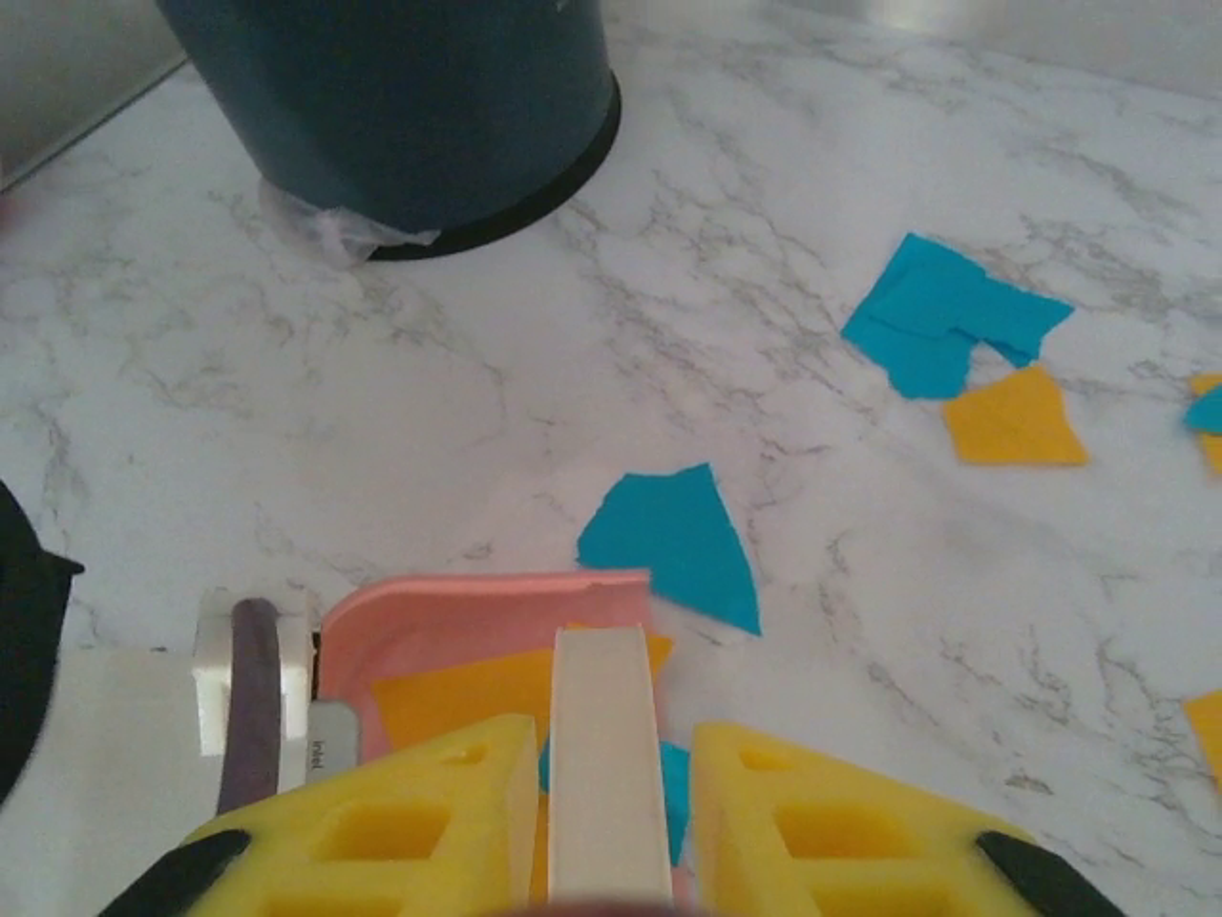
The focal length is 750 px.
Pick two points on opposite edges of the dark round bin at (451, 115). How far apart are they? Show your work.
Real size ≈ 21.0 cm
Opposite edges: (235, 128), (615, 128)
Apparent size = 615 - 235 = 380 px
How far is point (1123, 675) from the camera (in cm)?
26.9
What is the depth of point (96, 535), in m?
0.359
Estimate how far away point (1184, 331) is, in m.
0.338
